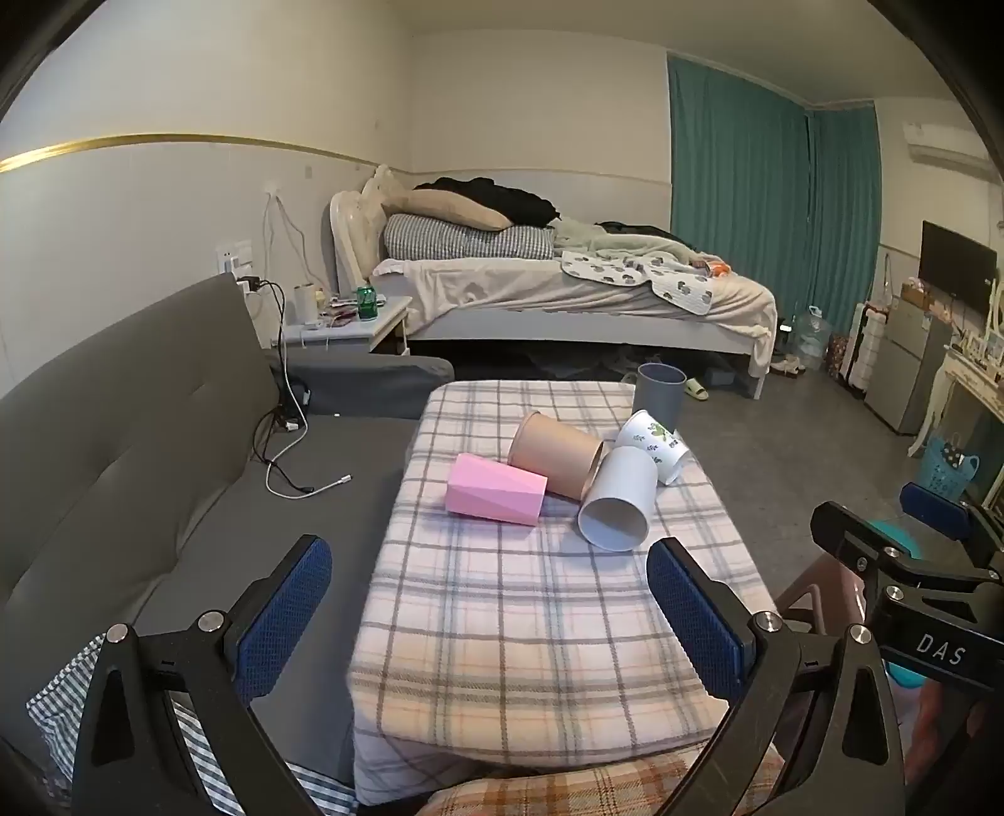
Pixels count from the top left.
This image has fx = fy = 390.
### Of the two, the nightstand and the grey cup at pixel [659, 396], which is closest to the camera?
the grey cup

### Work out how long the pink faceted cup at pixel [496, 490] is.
about 4 inches

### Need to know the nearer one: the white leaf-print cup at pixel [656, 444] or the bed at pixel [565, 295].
the white leaf-print cup

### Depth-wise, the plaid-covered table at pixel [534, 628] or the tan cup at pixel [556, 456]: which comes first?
the plaid-covered table

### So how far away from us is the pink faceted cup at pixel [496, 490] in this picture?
about 15 inches

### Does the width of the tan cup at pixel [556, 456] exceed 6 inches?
no

